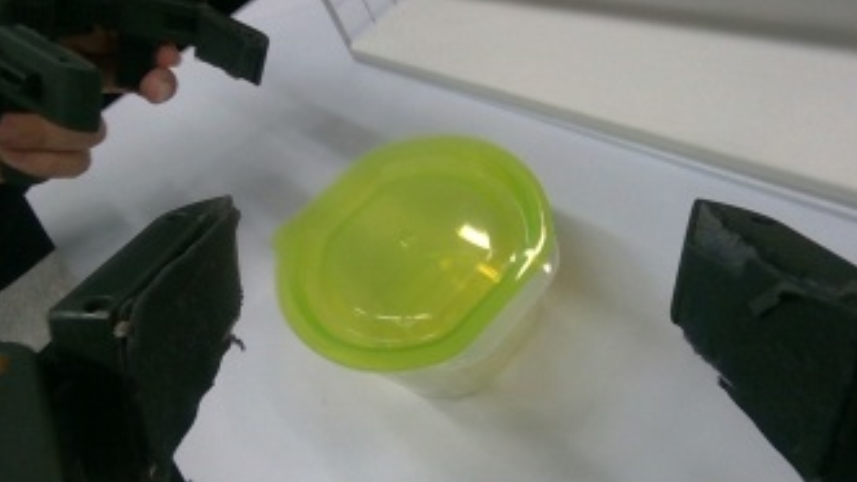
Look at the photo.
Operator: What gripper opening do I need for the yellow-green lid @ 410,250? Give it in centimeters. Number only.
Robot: 9.8
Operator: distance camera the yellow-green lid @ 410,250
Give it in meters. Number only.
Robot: 0.211
